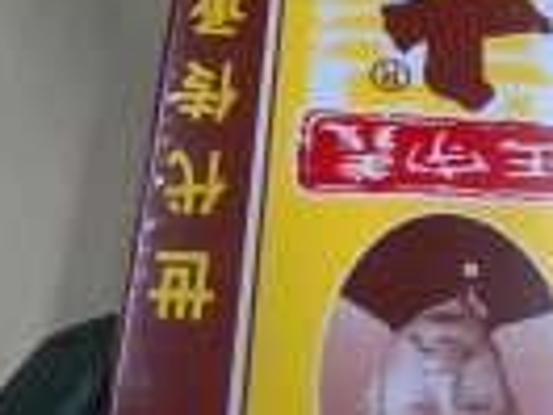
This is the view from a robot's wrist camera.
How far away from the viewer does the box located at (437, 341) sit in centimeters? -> 7.6
